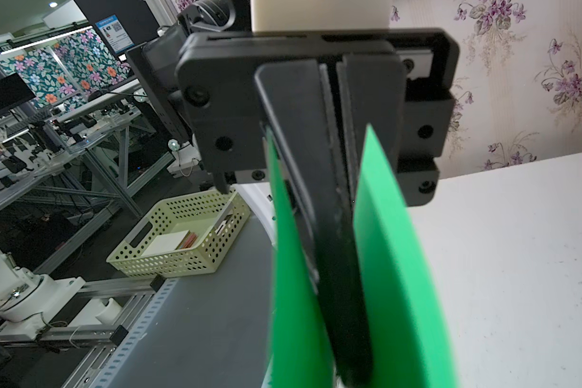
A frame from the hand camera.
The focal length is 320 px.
- Would a 0.4 m slot accommodate the pale perforated basket near 196,218 widthwise? (yes/no)
- Yes
- Give me the range from the camera to the pale perforated basket near 196,218.
- 0.905 m
